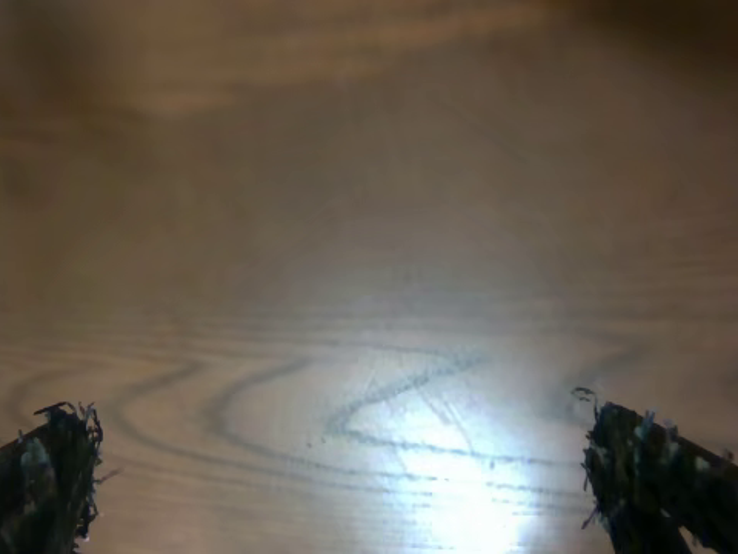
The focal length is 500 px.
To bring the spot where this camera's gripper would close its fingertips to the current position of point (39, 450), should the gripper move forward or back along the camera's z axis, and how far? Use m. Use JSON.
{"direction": "back", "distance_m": 0.019}

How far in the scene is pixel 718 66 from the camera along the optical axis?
0.261 m

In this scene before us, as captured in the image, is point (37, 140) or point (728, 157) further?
point (37, 140)

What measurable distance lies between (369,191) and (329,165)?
1.23 inches

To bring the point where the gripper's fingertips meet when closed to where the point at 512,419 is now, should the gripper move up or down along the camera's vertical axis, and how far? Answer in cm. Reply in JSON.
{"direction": "down", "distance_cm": 5.1}

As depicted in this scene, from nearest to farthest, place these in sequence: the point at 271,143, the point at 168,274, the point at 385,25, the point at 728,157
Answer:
the point at 728,157 < the point at 385,25 < the point at 271,143 < the point at 168,274

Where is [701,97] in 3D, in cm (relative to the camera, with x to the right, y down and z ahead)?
(16.7, -9.1, 26.4)

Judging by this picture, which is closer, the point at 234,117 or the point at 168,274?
the point at 234,117

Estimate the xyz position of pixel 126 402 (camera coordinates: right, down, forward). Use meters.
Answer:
(-0.193, 0.100, 0.382)

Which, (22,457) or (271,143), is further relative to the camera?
(271,143)

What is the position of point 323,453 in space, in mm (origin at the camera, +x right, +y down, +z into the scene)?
(-32, 122, 343)

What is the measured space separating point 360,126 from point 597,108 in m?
0.132

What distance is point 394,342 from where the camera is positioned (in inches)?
12.63

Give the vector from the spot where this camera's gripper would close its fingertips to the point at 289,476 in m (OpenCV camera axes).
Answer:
(-0.049, 0.108, 0.258)

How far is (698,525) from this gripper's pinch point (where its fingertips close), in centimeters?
5.8

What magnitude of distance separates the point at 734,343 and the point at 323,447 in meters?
0.246

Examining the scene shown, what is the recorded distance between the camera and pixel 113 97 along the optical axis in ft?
1.150

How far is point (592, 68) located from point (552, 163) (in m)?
0.053

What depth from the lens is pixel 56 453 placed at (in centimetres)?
8.0

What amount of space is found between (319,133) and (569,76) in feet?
0.480

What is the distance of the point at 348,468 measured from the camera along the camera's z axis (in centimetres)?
34.0

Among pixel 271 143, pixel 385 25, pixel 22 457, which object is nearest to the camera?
pixel 22 457

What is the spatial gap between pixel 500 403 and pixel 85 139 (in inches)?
13.78

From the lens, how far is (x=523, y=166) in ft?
0.947

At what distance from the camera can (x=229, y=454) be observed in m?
0.363

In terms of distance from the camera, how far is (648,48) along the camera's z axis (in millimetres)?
267

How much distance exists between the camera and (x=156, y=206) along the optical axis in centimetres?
35.3
